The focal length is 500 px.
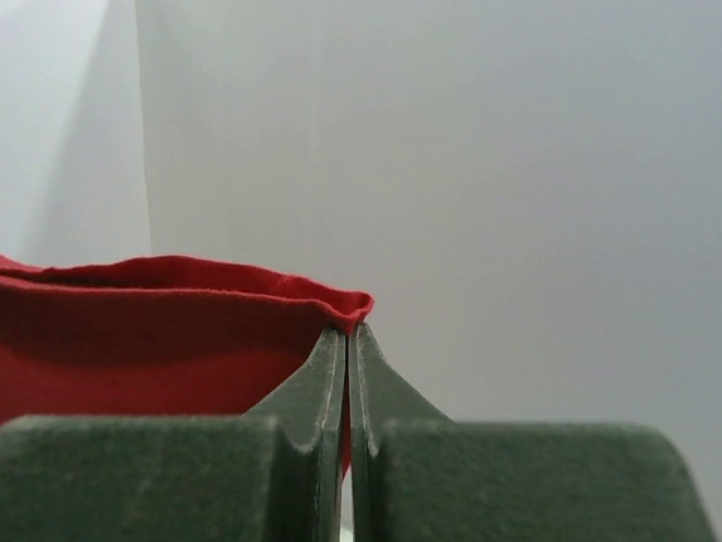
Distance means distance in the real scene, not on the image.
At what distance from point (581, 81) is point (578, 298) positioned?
254 mm

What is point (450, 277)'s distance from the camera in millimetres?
695

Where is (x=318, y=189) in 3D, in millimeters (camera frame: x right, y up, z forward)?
(-67, 127, 774)

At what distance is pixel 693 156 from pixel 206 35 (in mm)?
724

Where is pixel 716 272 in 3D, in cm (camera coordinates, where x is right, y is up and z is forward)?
(38.2, -0.2, 53.2)

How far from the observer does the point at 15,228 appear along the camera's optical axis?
780mm

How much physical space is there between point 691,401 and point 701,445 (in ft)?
0.182

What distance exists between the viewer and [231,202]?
87.3cm

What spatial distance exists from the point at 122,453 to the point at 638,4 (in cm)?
63.5

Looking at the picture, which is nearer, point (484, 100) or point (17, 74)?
point (484, 100)

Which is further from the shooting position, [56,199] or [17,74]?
[56,199]

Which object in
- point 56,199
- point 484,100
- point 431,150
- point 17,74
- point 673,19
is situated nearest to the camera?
point 673,19

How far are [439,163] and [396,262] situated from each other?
0.518 ft

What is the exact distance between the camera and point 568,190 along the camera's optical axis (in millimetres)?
589

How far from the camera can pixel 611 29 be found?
20.76 inches

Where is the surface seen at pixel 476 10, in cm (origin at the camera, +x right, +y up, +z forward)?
(13.9, 31.2, 59.1)

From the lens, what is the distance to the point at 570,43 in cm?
55.0

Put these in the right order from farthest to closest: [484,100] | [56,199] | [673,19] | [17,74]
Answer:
[56,199], [17,74], [484,100], [673,19]

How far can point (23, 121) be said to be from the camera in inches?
29.62

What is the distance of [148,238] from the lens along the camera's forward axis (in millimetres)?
1001

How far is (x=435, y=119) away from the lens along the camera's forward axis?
65.1 centimetres

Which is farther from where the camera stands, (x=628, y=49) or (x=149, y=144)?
(x=149, y=144)

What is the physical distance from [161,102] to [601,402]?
86.6cm
